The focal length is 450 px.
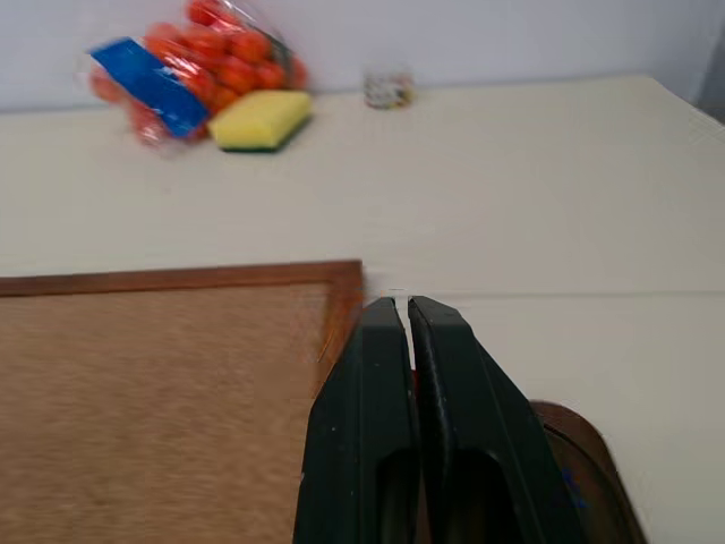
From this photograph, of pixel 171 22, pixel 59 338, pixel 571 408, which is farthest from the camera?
pixel 171 22

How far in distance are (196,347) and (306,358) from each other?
58mm

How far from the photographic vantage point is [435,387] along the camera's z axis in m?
0.067

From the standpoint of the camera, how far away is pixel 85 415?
19.2 cm

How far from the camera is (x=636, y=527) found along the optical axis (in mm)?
142

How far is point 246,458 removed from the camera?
0.562 ft

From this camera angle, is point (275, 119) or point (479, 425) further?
point (275, 119)

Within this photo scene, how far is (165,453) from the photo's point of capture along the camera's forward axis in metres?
0.175

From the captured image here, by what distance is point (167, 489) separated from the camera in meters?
0.164

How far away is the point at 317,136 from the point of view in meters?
0.442

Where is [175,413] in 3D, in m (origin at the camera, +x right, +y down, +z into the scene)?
(-0.079, 0.061, 0.190)

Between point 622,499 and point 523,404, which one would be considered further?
point 622,499

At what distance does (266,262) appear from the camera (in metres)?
0.275

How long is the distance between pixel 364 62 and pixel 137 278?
38.9 centimetres

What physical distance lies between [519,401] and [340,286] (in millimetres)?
183

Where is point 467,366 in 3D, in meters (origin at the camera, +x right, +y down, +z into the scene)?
(0.018, 0.015, 0.070)

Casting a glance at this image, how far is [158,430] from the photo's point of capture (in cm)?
18.4

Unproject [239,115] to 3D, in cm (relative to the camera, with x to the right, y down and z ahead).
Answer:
(-11.0, -14.9, 41.6)

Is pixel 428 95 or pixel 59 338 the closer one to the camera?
pixel 59 338

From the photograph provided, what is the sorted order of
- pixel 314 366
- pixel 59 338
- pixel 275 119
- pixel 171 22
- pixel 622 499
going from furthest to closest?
1. pixel 171 22
2. pixel 275 119
3. pixel 59 338
4. pixel 314 366
5. pixel 622 499

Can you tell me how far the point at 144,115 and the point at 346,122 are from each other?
20.1 cm

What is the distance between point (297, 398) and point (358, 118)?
36.0 cm

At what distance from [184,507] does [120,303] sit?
0.135 meters
